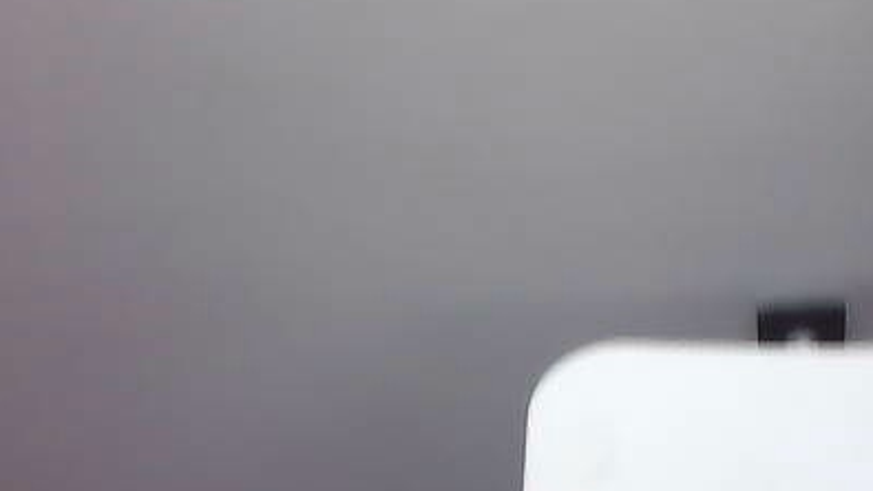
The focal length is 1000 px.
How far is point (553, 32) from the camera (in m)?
0.829
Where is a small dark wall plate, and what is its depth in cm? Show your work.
Position in the image: (803, 321)
Endpoints: (756, 322), (847, 322)
Apparent size = 847 - 756 = 91 px
True size ≈ 8.9 cm
Distance from the camera = focal length · true size / apparent size = 1000 · 8.9 / 91 = 97.8 cm
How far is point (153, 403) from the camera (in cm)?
107.2
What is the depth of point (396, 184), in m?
0.917
